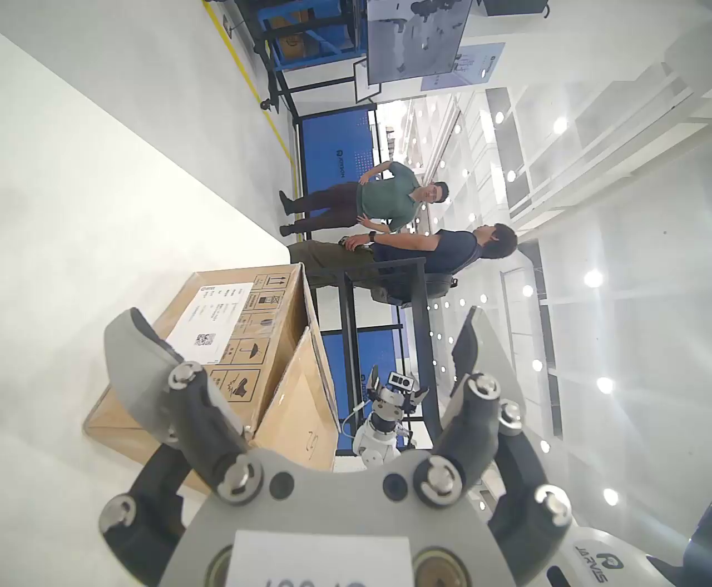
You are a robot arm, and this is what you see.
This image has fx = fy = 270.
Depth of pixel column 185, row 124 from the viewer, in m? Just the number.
1.357
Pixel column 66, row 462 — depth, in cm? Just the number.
19.3
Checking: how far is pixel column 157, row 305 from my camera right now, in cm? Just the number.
31.6
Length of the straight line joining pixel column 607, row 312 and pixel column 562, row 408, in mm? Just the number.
1979
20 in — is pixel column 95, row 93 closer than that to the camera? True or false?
False.
